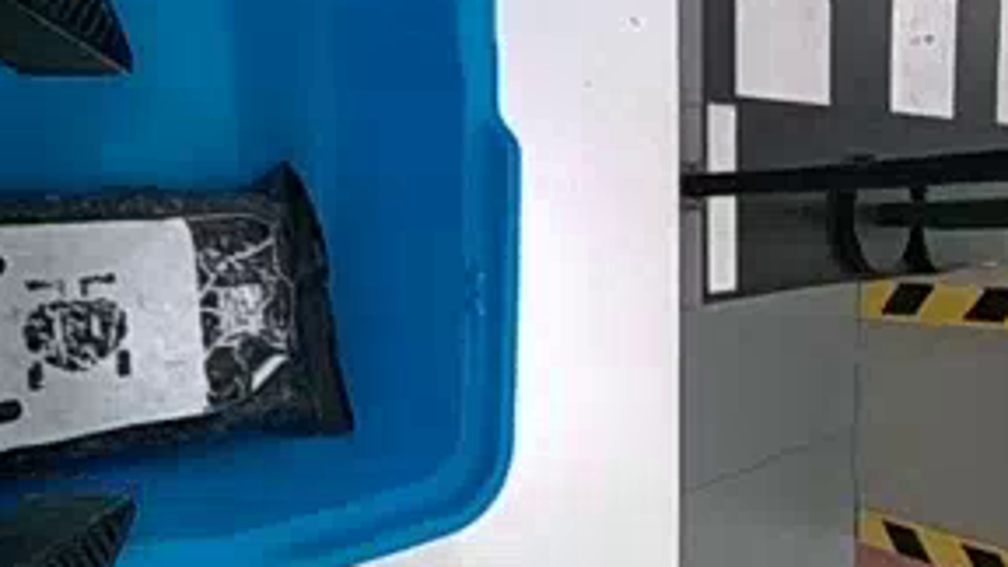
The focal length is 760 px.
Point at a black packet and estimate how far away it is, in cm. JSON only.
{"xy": [92, 327], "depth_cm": 19.9}
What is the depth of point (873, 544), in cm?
200.8
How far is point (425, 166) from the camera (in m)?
0.24
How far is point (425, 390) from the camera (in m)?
0.24
